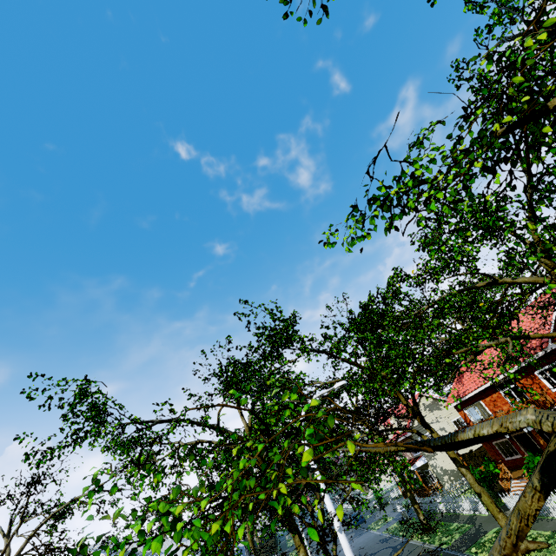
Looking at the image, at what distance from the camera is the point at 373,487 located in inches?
679

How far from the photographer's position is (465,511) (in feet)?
72.1

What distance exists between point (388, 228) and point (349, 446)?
9.06 feet

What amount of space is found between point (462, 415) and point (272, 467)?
103ft

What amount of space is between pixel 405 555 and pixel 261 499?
87.7 feet

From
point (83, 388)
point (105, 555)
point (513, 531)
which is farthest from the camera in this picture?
point (105, 555)

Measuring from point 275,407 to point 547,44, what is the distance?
18.3 feet

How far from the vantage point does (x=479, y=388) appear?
2309 centimetres

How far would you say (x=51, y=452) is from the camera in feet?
36.9

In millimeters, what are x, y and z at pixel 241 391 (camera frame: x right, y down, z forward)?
(-2052, 6302, 15453)

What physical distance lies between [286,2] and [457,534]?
29513 mm

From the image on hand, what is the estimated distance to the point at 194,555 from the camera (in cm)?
1387

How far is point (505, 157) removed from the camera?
3932 mm

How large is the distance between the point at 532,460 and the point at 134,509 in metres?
24.2

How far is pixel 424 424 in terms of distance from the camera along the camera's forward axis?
1716cm

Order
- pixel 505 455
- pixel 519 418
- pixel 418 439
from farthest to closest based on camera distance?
pixel 418 439 → pixel 505 455 → pixel 519 418

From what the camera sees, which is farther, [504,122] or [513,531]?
[504,122]

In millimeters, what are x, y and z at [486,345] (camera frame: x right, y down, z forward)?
(6870, 2223, 9180)

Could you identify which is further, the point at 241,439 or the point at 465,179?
the point at 241,439

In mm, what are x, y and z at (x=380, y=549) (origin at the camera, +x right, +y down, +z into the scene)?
(9031, 24017, 24594)

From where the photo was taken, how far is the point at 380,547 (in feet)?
82.2

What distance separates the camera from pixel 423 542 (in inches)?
828

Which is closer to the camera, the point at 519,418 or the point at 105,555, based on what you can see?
the point at 519,418
